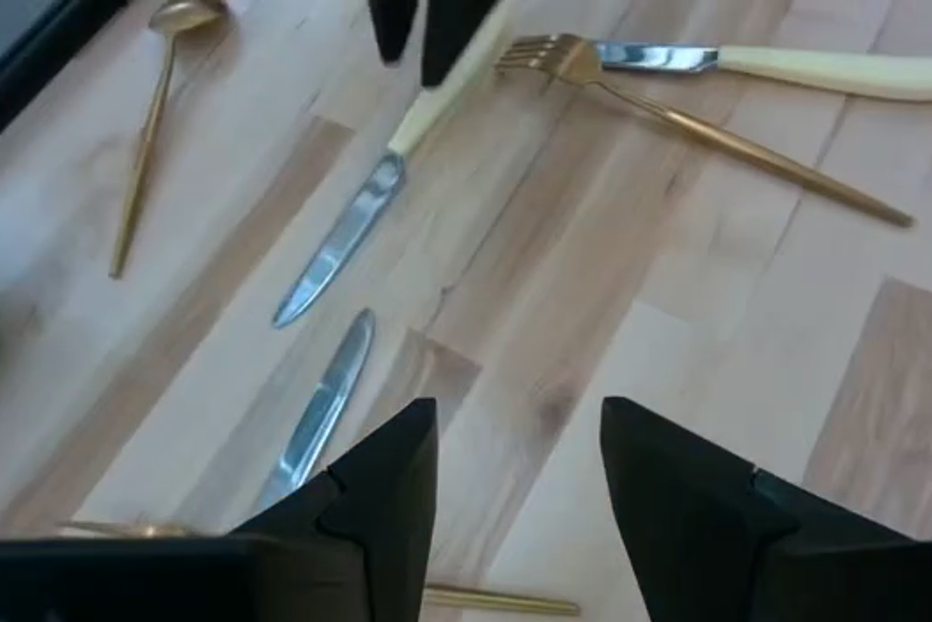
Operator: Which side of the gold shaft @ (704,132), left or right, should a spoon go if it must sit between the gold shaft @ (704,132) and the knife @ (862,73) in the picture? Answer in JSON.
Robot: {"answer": "right"}
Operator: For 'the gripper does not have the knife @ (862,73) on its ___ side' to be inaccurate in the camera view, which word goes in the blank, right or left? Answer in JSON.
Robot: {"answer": "right"}
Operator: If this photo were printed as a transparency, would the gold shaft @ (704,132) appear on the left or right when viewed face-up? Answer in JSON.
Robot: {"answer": "right"}
